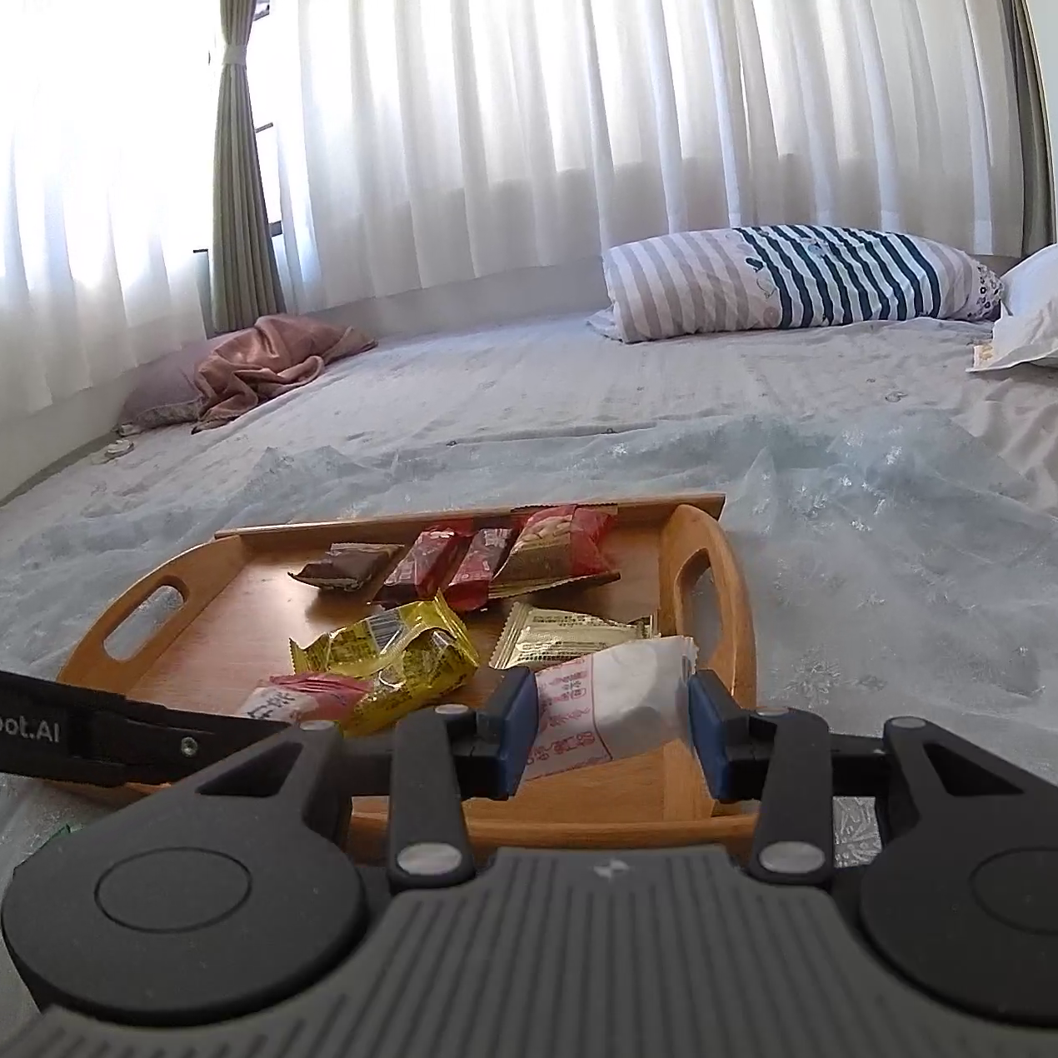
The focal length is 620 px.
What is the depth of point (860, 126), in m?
1.333
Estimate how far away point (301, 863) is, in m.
0.051
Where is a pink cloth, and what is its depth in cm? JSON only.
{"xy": [294, 340], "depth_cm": 132.0}
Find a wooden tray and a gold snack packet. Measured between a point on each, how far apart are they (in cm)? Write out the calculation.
Wooden tray: pixel (225, 641), depth ≈ 30.6 cm
Gold snack packet: pixel (539, 637), depth ≈ 27.1 cm
Offset in the image plane ≈ 19.4 cm
Depth offset = 30.6 - 27.1 = 3.5 cm
Distance = sqrt(offset in the image plane^2 + depth offset^2) = sqrt(19.4^2 + 3.5^2) = 19.7 cm
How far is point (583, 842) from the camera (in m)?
0.165
